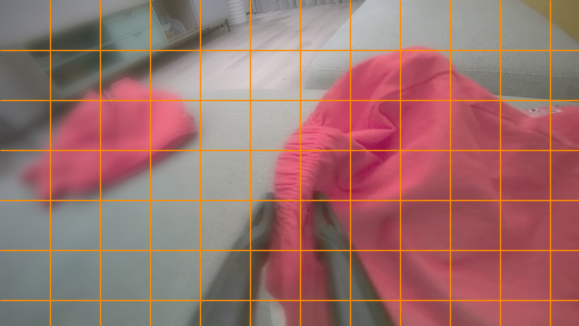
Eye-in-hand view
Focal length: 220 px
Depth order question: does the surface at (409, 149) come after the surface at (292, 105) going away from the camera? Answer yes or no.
No

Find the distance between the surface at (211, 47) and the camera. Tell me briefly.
2.196 metres, roughly.

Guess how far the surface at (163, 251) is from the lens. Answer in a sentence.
The depth is 0.164 metres.

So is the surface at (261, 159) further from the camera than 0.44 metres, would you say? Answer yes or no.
No

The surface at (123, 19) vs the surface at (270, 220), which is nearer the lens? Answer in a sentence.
The surface at (270, 220) is closest.

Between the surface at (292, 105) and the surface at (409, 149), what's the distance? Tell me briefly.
Roughly 0.220 metres.

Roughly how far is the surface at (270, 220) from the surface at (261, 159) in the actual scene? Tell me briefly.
Just about 0.134 metres.

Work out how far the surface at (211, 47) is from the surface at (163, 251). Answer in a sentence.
The distance is about 2.556 metres.

